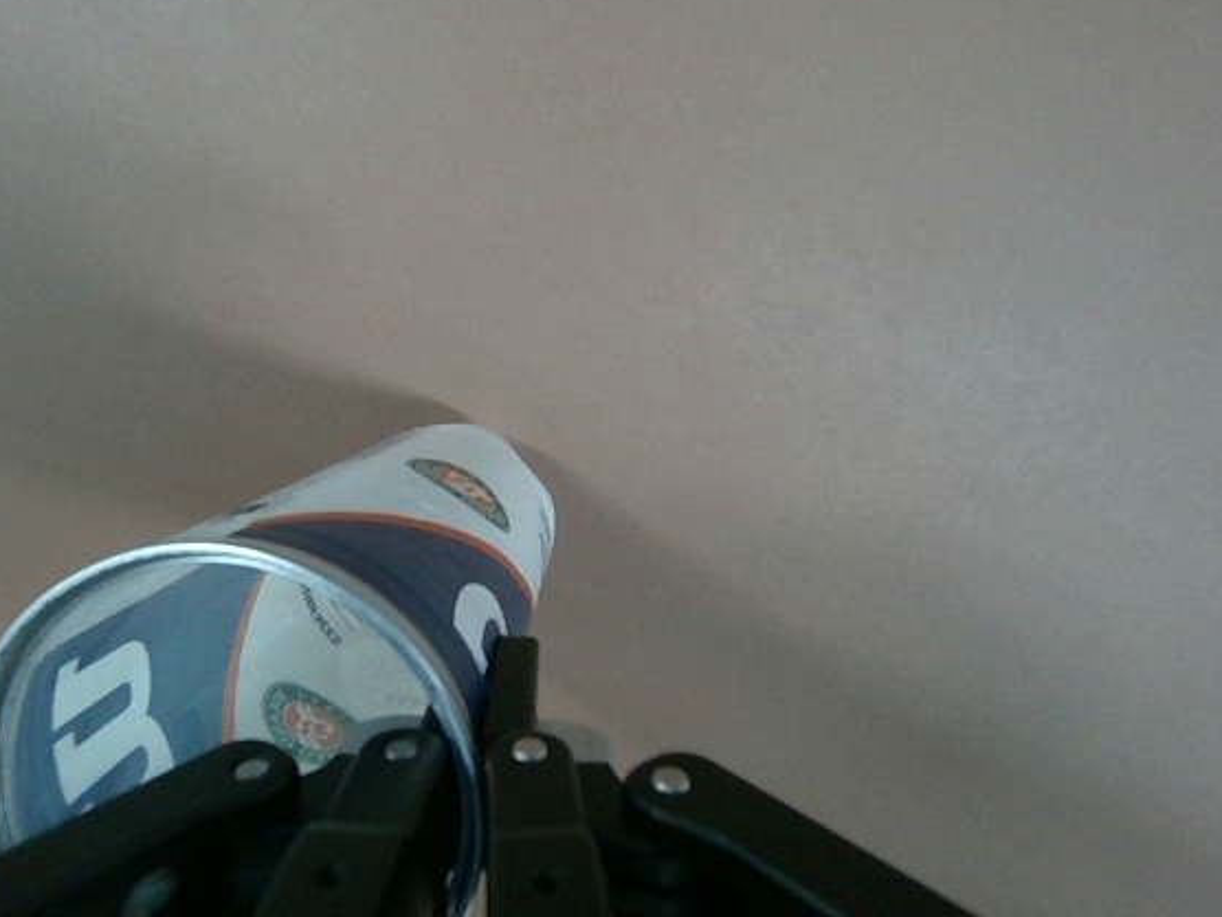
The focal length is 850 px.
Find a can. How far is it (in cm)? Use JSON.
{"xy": [106, 669], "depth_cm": 16.3}
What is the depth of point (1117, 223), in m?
0.331
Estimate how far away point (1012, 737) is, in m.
0.361
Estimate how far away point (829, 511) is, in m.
0.344
